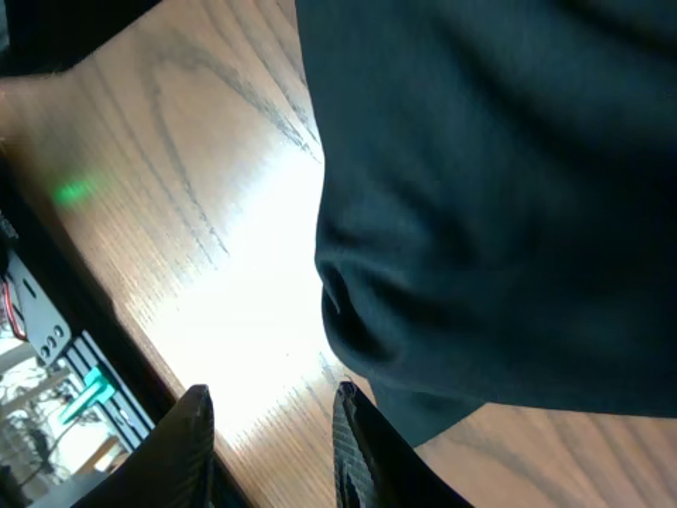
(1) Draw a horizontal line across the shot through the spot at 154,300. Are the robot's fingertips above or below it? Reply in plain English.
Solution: In the shot, the robot's fingertips are below the spot at 154,300.
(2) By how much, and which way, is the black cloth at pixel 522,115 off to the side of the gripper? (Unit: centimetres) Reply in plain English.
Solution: The left/right displacement of the black cloth at pixel 522,115 relative to the tool tip is 7.1 cm right.
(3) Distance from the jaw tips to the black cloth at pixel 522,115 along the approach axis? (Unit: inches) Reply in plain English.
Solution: Depth-wise, along the approach, the black cloth at pixel 522,115 lies in front of the fingers by 2.5 in.
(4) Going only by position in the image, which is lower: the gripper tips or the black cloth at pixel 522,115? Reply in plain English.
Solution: In the image, the gripper tips appear lower than the black cloth at pixel 522,115.
